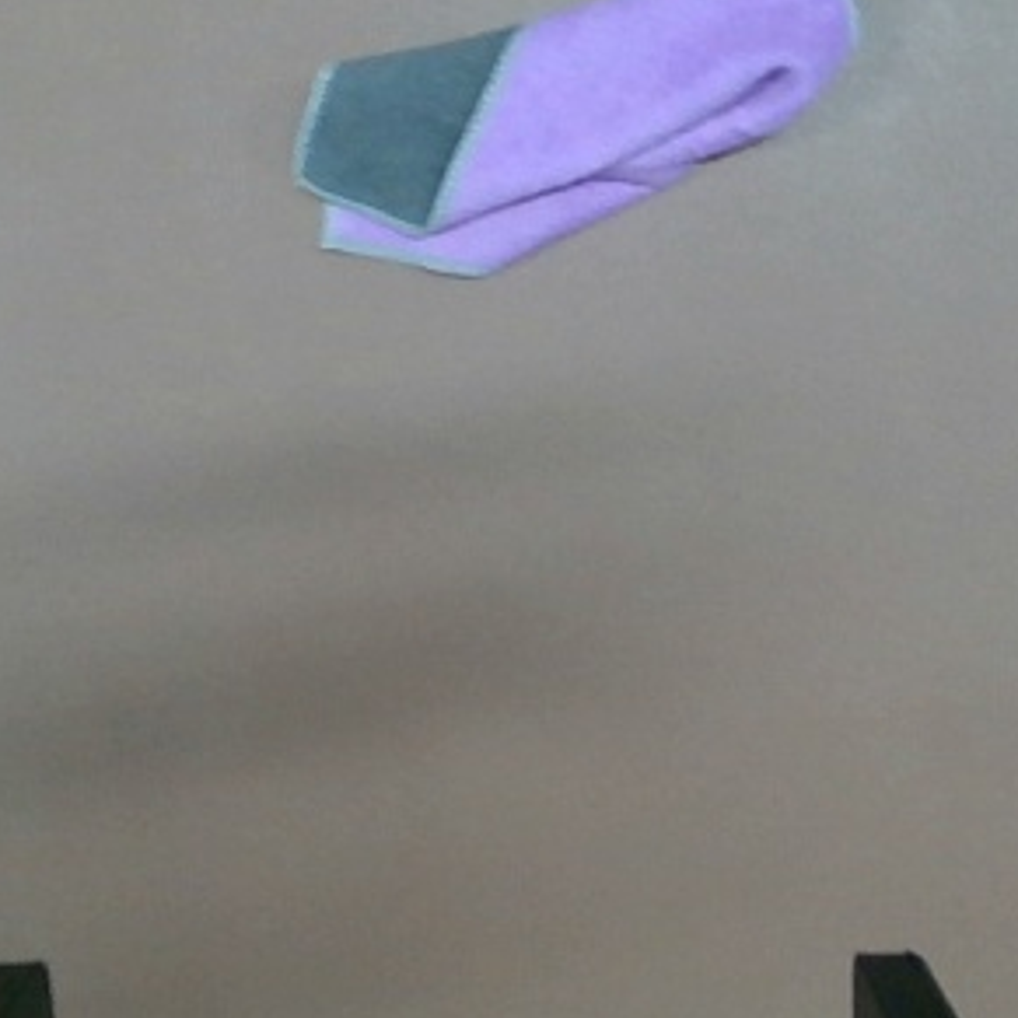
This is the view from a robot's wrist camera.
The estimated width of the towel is 84 mm.
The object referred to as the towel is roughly 237 mm long.
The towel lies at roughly 578 mm from the camera.
